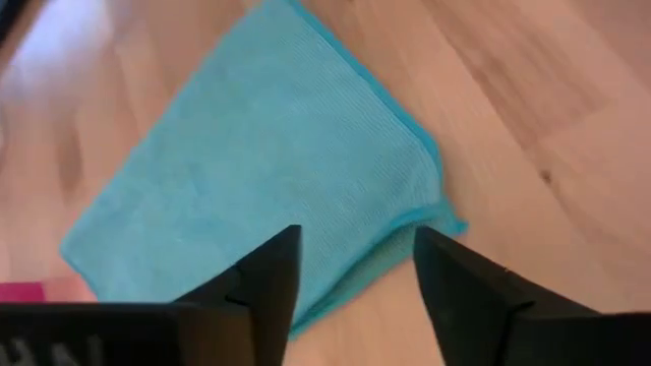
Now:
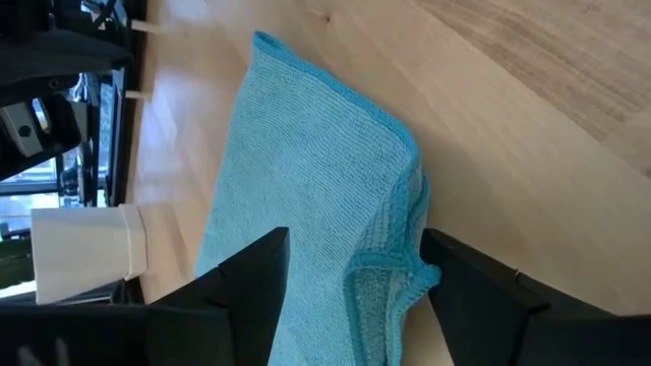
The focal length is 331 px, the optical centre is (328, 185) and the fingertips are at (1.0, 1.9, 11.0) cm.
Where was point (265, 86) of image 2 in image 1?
[270, 31]
